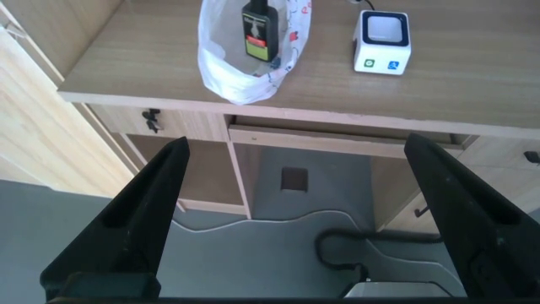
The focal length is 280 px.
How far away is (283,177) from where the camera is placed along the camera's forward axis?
1234 mm

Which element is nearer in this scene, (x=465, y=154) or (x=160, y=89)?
(x=160, y=89)

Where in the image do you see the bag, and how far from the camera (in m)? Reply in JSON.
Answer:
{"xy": [229, 83], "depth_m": 0.451}

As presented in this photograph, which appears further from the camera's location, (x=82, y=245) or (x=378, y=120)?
(x=378, y=120)

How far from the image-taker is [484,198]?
0.089 metres

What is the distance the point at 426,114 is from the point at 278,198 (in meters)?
0.774

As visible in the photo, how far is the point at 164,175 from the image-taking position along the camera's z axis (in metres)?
0.102

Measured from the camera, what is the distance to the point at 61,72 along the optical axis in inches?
22.37

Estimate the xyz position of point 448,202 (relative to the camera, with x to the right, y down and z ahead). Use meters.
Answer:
(0.064, 0.016, 0.098)

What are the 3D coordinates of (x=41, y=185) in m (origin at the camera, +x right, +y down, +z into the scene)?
(-0.977, 0.117, 1.195)

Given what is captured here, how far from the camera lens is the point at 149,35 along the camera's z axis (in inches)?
24.87

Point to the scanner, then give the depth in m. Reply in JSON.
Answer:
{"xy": [384, 41], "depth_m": 0.514}

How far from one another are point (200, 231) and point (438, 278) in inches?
36.11

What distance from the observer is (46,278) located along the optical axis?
6.7 cm

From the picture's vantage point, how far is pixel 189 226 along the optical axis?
3.738ft

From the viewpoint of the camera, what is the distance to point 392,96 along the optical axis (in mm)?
517

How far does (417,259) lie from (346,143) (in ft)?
2.378

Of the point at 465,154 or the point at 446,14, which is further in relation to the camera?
the point at 446,14

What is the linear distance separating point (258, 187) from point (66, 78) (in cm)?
80.6
